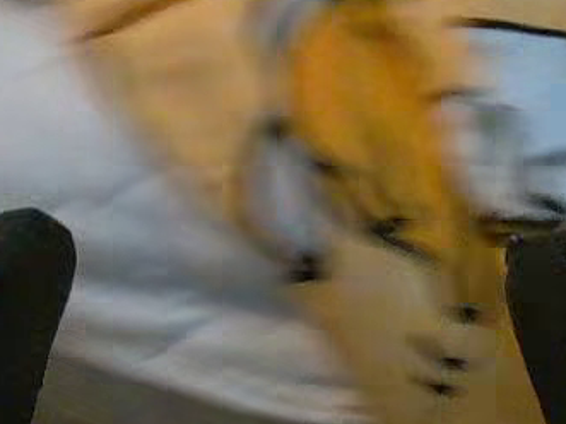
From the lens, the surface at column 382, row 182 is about 30 centimeters away.
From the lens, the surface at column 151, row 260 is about 38 centimeters away.
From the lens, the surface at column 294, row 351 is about 36 centimeters away.
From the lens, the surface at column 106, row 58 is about 38 centimeters away.
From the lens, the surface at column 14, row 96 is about 41 centimeters away.
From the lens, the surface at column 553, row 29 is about 31 centimeters away.
